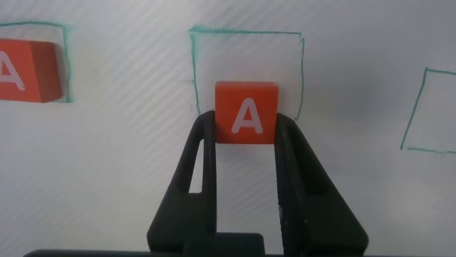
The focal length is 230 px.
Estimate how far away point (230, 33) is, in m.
0.116
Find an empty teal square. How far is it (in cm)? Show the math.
Location: (427, 106)
Edge pixels: (427, 151), (437, 70)
Apparent size = √((437 - 427)² + (151 - 70)²) = 82 px
True size ≈ 4.6 cm
Depth = focal length · true size / apparent size = 230 · 4.6 / 82 = 12.9 cm
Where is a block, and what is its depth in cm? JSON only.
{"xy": [246, 112], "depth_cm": 11.2}
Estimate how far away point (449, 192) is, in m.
0.143
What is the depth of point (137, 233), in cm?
16.0
